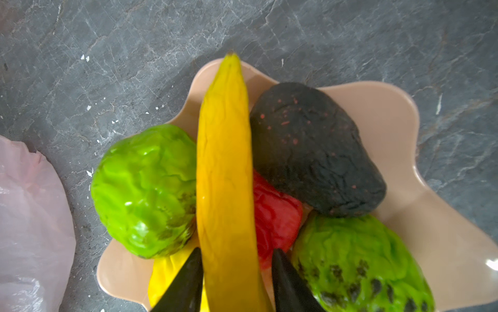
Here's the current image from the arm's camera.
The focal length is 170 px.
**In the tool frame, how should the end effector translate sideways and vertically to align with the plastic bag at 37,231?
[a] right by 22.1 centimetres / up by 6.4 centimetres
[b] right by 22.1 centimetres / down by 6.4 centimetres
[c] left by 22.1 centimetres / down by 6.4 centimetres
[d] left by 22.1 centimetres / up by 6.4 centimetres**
c

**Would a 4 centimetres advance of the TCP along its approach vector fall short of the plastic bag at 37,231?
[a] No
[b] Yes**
b

